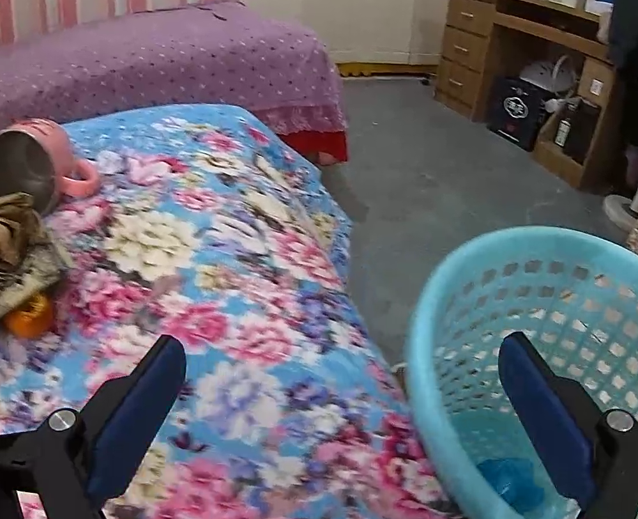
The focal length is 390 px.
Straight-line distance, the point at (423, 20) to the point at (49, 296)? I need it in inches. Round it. about 113 inches
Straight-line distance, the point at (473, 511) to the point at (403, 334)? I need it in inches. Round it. about 29 inches
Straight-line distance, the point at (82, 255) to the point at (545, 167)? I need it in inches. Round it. about 71 inches
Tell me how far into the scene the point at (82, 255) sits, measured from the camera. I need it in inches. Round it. about 9 inches
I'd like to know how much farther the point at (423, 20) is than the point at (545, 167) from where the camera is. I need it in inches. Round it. about 31 inches
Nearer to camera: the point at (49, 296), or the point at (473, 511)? the point at (473, 511)
